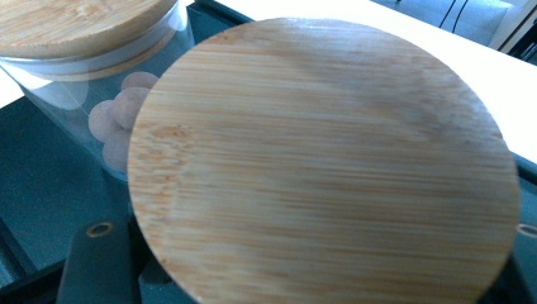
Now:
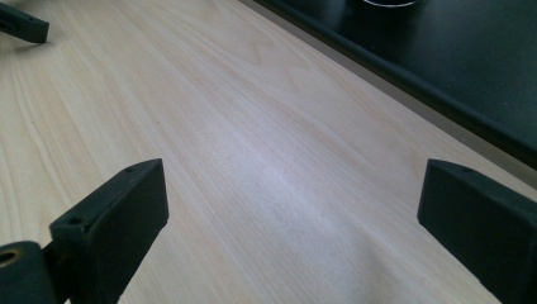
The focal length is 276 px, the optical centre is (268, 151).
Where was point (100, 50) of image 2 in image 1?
out of view
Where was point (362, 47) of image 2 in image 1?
out of view
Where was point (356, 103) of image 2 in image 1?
out of view
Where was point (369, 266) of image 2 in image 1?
out of view
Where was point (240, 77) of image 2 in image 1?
out of view
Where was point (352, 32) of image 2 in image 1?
out of view
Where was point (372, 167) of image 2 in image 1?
out of view
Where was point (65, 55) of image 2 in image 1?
out of view
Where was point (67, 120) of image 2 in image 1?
out of view
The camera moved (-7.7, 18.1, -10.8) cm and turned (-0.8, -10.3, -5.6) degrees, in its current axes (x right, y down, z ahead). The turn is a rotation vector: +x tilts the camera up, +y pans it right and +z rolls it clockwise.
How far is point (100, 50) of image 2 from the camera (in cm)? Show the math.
In image 1: out of view, so can't triangulate
Estimated depth ≈ 23.6 cm
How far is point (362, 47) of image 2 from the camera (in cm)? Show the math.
In image 1: out of view, so can't triangulate
Estimated depth ≈ 18.8 cm
